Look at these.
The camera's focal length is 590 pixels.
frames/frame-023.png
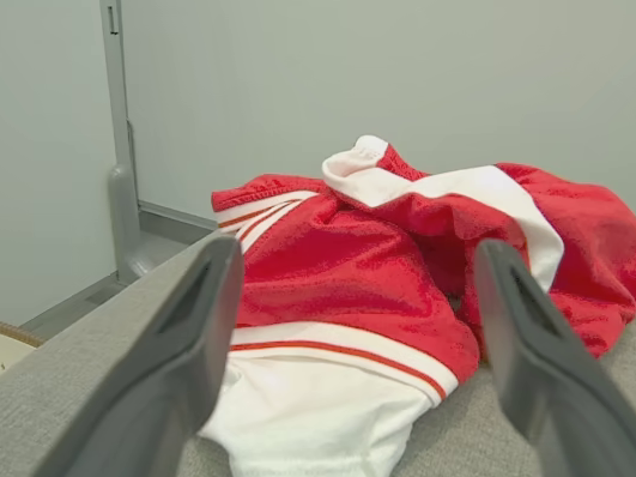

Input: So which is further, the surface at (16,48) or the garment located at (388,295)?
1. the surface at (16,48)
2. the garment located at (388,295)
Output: 1
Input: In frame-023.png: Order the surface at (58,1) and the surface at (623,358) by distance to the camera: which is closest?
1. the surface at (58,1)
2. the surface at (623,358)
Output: 2
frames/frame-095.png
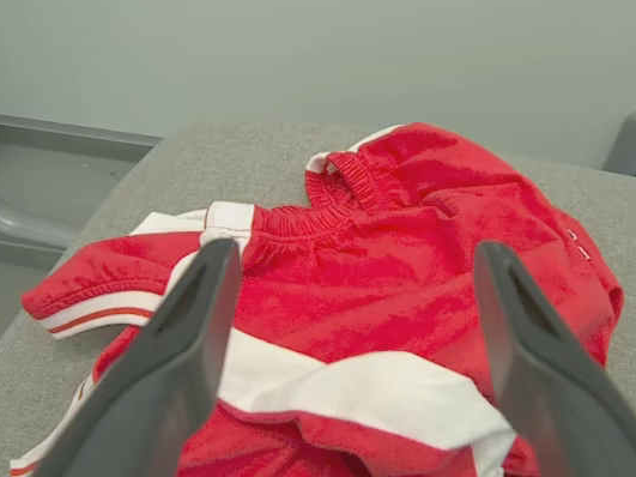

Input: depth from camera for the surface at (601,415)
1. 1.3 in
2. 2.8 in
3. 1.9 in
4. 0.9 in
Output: 2
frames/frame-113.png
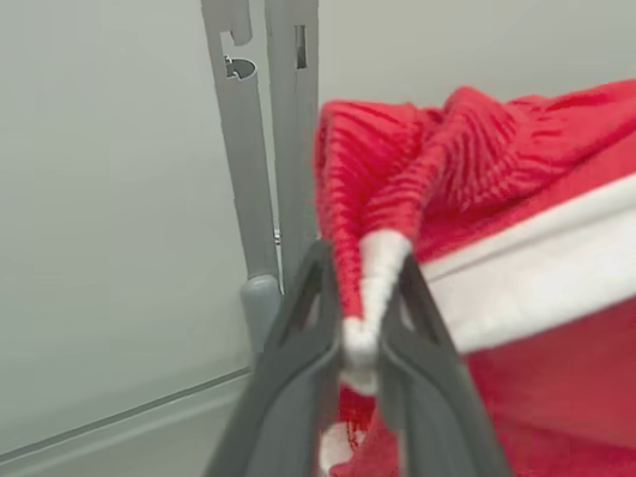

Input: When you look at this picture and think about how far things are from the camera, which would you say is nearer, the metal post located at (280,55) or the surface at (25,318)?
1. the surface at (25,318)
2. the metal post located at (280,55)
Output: 2
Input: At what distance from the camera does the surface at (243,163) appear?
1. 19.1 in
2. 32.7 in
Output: 1
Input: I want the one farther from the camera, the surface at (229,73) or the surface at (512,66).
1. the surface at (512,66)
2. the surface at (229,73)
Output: 1
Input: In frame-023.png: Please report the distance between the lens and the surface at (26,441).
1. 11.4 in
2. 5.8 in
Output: 1
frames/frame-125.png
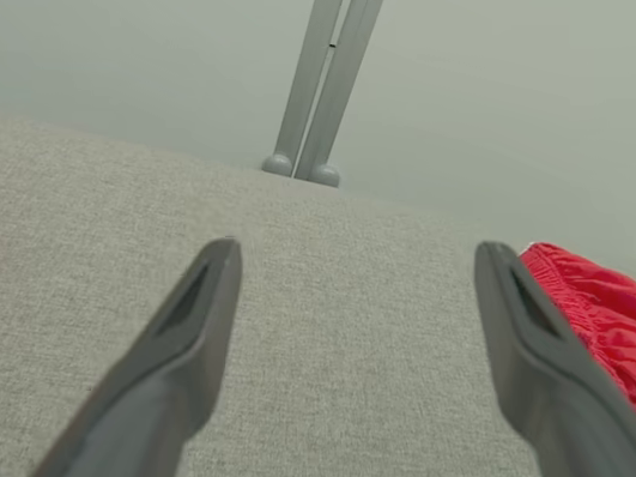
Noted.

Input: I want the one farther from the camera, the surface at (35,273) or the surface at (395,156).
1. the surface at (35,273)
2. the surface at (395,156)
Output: 2
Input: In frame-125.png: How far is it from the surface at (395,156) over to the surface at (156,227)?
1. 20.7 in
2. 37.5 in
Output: 1
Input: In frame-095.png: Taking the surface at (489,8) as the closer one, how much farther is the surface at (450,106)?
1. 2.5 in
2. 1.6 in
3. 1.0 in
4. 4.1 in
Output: 4
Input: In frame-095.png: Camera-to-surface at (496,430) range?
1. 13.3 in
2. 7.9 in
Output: 2
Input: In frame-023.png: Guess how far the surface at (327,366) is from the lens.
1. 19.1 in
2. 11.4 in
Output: 2
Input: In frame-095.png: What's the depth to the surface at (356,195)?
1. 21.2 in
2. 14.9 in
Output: 2
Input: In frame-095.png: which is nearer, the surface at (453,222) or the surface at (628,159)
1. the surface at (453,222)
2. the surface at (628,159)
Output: 1
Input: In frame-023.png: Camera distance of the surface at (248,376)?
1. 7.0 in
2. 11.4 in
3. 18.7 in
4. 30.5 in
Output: 2
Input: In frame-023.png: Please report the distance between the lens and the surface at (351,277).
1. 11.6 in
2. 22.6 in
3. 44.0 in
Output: 1
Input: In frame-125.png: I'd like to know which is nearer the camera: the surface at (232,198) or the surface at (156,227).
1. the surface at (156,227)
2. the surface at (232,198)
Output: 1
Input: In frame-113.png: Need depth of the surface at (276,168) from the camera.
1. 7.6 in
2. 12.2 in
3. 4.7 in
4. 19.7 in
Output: 4
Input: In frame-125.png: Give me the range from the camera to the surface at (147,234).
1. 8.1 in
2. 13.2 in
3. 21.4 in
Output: 2
